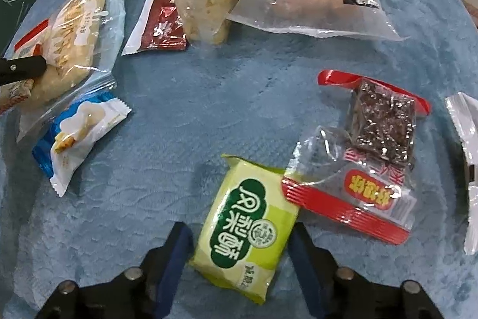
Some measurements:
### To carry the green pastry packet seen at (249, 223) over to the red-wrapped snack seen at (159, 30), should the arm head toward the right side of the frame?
No

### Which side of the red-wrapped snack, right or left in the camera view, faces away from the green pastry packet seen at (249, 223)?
Left

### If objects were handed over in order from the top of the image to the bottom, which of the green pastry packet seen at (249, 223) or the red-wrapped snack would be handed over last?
The green pastry packet

